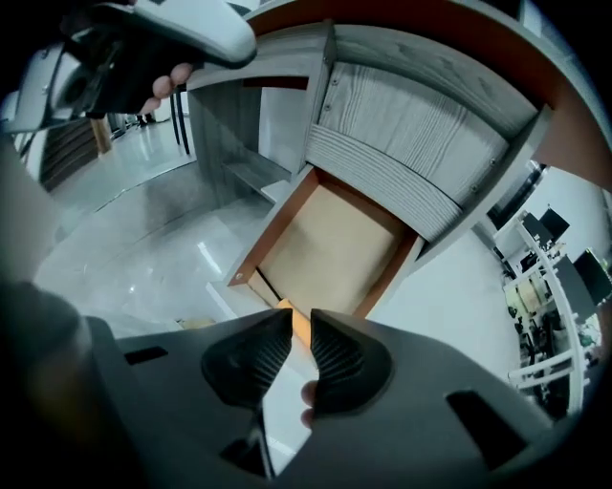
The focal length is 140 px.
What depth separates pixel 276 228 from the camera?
23.2 cm

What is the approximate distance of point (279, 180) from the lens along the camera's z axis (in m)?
0.590

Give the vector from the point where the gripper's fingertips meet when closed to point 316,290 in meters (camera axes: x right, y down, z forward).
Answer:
(0.027, 0.030, 0.121)

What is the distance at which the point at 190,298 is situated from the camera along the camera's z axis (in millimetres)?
530

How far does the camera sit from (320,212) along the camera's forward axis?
246 mm

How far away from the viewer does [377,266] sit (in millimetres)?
208

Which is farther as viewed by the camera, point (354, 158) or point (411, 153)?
point (354, 158)

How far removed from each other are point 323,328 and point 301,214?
0.651 ft

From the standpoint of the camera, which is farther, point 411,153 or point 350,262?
point 350,262

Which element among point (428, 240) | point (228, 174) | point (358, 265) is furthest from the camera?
point (228, 174)

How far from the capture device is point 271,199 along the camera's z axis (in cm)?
51.9

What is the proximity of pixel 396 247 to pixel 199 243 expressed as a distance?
33.99 inches

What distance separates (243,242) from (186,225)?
397 millimetres

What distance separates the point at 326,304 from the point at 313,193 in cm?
19.3

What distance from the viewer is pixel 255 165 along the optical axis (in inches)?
25.19

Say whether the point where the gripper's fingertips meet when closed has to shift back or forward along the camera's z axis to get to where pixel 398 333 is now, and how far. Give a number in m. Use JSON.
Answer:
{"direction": "back", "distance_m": 0.047}

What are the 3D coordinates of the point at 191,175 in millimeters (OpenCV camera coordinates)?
(-627, -361, 638)

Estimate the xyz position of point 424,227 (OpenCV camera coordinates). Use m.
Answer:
(0.136, -0.014, 0.137)

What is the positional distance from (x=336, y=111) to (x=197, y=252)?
2.702ft

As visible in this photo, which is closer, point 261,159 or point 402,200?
point 402,200

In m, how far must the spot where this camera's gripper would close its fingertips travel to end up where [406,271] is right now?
0.132

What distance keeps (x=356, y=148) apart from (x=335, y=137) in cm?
3.1

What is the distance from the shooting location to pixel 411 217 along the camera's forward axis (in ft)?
0.466

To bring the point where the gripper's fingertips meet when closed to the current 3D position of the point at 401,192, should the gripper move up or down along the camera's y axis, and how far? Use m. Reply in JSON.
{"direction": "up", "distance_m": 0.106}

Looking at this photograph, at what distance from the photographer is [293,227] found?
0.256 metres

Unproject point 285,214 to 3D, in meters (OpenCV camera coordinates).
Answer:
(-0.031, -0.041, 0.225)

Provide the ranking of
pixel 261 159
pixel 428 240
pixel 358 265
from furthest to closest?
pixel 261 159 → pixel 358 265 → pixel 428 240
